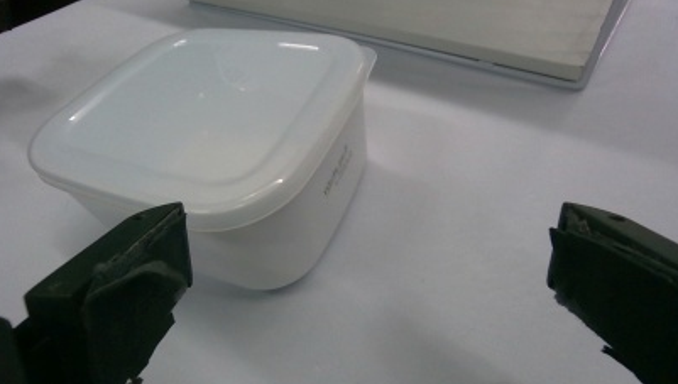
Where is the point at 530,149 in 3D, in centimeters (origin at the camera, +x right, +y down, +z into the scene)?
(10.2, -2.3, 19.7)

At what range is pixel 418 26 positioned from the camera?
0.268m

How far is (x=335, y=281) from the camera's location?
16.2 centimetres

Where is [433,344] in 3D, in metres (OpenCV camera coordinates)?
(0.036, 0.058, 0.139)

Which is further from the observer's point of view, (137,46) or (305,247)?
(137,46)

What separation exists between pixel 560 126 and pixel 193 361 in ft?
0.717

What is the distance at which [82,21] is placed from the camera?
1.346 ft

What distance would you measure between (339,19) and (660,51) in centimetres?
22.0

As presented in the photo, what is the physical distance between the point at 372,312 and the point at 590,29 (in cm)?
23.1

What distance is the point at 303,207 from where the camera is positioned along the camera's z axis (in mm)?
143

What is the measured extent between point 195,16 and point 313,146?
1.084 feet

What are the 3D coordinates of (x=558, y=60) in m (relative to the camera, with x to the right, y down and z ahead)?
(0.132, -0.079, 0.220)

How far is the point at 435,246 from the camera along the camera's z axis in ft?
0.548

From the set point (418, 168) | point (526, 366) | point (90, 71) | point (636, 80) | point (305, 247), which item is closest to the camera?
point (526, 366)

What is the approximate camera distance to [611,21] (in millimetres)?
239

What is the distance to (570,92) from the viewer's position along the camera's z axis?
223mm

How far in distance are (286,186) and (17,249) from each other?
7.12 inches

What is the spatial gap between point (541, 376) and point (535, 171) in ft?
0.327

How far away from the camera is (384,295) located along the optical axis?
155 mm

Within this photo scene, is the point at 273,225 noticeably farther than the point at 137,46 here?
No

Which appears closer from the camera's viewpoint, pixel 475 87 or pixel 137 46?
pixel 475 87

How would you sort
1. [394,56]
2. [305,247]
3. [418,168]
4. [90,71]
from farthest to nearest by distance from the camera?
1. [90,71]
2. [394,56]
3. [418,168]
4. [305,247]

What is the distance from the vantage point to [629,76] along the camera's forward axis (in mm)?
225
